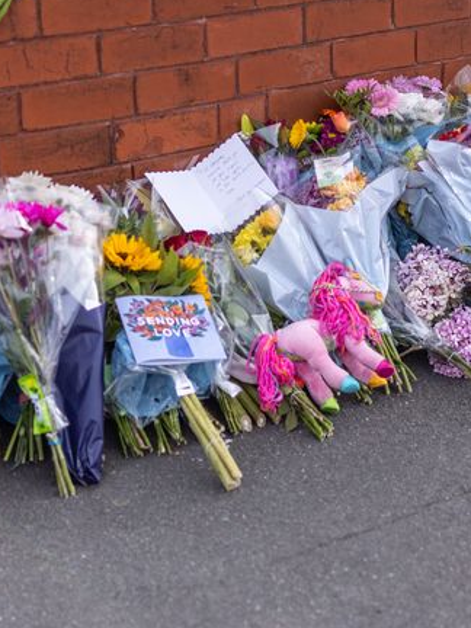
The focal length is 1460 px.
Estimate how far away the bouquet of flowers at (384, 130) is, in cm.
431.2
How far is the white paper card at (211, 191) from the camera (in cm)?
403.9
